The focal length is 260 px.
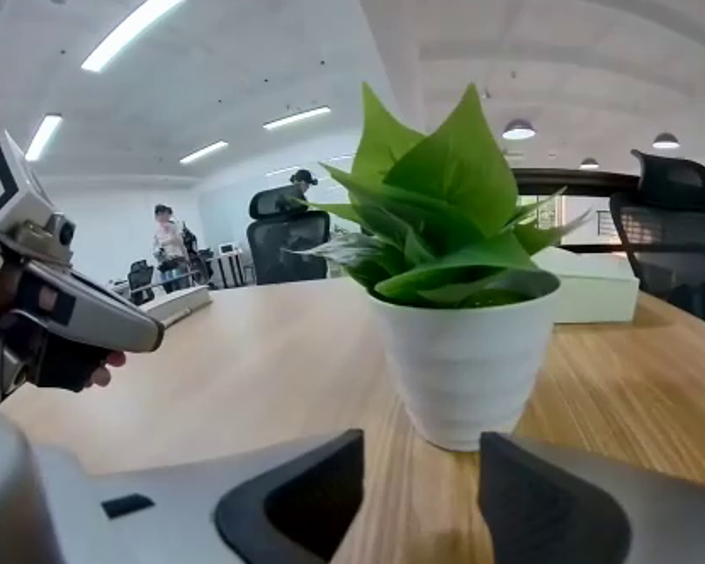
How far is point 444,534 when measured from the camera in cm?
7.6

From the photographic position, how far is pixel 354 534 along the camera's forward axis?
0.088m

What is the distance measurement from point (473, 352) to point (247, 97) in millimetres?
5915

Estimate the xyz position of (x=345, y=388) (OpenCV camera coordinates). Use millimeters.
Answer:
(-8, 89, 208)

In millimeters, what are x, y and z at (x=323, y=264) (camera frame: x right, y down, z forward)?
(-164, -101, 1480)

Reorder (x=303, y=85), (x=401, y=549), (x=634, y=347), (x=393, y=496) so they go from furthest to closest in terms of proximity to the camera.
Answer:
(x=303, y=85)
(x=634, y=347)
(x=393, y=496)
(x=401, y=549)

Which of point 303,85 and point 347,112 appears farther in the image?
point 347,112

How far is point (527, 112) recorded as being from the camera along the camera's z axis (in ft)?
13.283

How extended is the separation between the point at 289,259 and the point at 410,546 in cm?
151.1

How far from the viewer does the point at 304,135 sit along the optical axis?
5164 mm

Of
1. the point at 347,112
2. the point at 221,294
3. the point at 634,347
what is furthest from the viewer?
the point at 347,112

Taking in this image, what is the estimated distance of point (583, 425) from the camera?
102 millimetres

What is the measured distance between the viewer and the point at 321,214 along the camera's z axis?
1464 mm

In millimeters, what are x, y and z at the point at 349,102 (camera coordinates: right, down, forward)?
(-224, -3582, 4757)

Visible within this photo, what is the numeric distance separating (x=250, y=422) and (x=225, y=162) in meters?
6.669

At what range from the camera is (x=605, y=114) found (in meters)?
3.137

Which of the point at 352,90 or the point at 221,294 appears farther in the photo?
the point at 352,90

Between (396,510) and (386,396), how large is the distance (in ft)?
0.307

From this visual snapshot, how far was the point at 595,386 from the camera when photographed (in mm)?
127

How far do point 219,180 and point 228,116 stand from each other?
1.397m

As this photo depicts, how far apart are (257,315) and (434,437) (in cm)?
42.3

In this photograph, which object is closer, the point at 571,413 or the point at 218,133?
the point at 571,413

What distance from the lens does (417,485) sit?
10.6 centimetres
